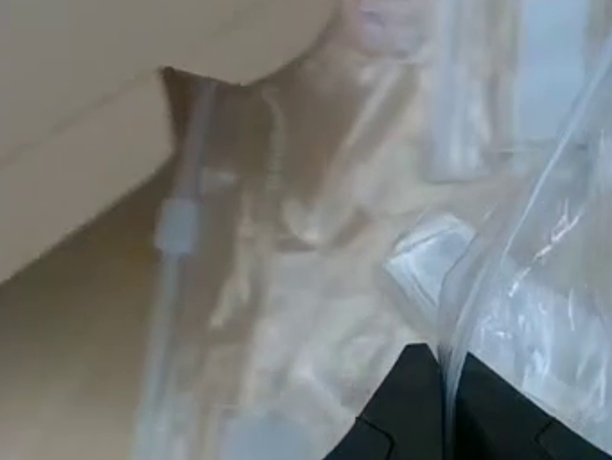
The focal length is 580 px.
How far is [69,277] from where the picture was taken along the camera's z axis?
0.17m

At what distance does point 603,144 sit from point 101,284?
0.495 ft

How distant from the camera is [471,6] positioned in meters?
0.19

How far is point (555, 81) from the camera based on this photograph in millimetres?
173

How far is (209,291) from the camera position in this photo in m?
0.17

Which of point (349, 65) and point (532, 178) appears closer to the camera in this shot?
point (532, 178)

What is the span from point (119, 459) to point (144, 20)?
0.372 ft

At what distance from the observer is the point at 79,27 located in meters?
0.16

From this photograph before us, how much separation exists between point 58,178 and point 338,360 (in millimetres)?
79

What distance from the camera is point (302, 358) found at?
156 millimetres

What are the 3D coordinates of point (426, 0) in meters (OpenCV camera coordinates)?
(0.039, -0.074, 0.189)

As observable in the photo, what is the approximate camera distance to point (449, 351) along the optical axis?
0.320 ft

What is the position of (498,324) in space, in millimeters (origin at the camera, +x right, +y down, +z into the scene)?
(52, 25, 150)

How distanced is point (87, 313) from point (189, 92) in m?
0.07

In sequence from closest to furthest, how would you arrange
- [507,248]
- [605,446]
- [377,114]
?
1. [605,446]
2. [507,248]
3. [377,114]

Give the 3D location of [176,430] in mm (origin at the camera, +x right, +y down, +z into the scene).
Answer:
(-33, 52, 154)

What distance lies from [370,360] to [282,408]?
0.086ft

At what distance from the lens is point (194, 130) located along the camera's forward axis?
185 millimetres

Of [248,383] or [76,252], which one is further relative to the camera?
[76,252]

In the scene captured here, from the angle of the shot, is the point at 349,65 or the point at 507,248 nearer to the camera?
the point at 507,248

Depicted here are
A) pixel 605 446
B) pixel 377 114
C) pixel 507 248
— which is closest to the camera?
pixel 605 446

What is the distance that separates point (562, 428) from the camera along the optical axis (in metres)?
0.07

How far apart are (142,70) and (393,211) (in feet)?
0.24
